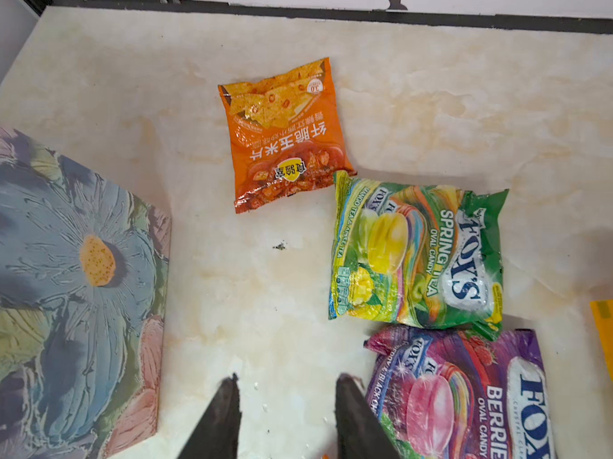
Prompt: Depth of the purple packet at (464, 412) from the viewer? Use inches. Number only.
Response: 9.2

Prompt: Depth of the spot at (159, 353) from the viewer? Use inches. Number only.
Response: 11.8

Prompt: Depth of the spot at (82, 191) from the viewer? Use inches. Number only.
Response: 8.1

